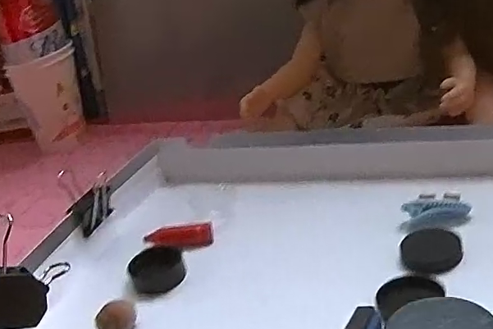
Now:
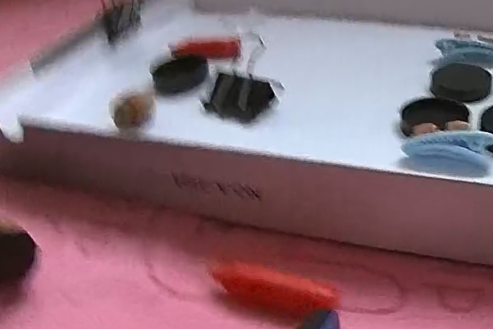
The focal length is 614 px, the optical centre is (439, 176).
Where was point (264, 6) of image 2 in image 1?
[232, 174]
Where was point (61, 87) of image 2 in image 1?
hidden
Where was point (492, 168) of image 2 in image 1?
out of view
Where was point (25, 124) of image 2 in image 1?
out of view
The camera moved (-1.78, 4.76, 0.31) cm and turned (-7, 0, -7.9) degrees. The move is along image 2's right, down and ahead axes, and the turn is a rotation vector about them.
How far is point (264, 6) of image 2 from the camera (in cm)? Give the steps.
In image 1: (232, 174)
Lens distortion: too large to triangulate
Depth: about 41.0 cm
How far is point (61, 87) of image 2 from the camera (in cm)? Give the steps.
In image 1: hidden, so can't triangulate
Depth: about 28.9 cm
